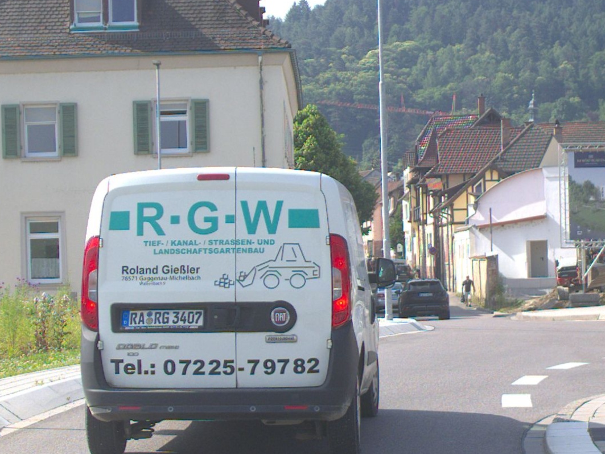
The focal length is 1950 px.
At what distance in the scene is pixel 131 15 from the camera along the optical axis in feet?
207

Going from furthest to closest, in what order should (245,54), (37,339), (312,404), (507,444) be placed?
(245,54)
(37,339)
(507,444)
(312,404)

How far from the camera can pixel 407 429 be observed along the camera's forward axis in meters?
14.5

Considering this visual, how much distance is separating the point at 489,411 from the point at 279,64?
4654 cm

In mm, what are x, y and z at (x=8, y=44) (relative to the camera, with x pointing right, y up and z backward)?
(-9424, 5785, -62366)

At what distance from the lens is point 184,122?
68.4 metres

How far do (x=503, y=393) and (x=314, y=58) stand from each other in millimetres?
48030

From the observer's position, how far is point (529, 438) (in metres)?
13.8

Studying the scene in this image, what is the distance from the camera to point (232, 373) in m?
11.6

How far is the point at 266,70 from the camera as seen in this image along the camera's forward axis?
62237 mm

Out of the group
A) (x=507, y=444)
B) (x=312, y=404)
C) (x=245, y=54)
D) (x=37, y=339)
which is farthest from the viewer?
(x=245, y=54)

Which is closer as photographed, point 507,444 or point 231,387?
point 231,387

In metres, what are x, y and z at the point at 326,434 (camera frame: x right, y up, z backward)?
(0.15, -1.27, -12.03)

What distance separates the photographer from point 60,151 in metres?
62.5

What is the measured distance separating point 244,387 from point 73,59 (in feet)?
169

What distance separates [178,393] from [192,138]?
187 ft

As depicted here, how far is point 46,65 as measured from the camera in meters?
62.2

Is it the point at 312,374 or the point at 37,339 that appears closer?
the point at 312,374

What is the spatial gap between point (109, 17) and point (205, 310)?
5573 centimetres

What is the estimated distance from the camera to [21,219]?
62329 mm

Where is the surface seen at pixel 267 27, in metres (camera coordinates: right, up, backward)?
(-1.14, 6.33, -62.39)

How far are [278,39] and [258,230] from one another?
50.8 metres
